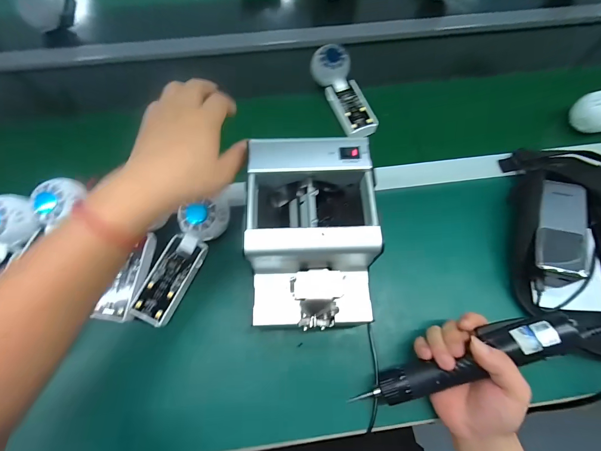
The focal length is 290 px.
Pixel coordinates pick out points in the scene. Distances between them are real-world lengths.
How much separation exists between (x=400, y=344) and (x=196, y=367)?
25.8 centimetres

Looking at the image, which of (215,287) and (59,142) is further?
(59,142)

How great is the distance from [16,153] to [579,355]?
1530 mm

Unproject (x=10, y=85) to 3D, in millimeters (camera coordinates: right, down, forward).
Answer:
(-922, -446, 930)

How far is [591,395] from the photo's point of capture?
0.34 m

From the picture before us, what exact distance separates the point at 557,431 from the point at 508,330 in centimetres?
102.2

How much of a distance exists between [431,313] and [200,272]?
0.990ft

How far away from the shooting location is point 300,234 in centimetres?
26.1

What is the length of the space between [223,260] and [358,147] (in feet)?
0.74

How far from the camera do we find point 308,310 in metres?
0.29

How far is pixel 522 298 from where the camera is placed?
0.37 meters

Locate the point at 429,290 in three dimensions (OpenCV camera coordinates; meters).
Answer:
(0.173, 0.087, 0.393)

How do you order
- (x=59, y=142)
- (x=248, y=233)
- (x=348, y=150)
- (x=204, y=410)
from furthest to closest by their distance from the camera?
(x=59, y=142)
(x=204, y=410)
(x=348, y=150)
(x=248, y=233)

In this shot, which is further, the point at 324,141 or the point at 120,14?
the point at 120,14

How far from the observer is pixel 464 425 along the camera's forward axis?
0.30 meters

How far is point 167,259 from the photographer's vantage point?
1.214 ft

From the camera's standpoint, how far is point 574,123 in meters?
0.49

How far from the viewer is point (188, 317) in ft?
1.25

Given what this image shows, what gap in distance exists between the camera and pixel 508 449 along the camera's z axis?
286 mm

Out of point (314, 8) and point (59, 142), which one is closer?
point (314, 8)

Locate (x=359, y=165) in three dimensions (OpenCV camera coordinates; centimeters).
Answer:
(5.9, -5.9, 28.9)

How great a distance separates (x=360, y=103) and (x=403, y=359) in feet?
1.28

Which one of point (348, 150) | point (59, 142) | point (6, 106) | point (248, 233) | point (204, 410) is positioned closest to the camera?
point (248, 233)
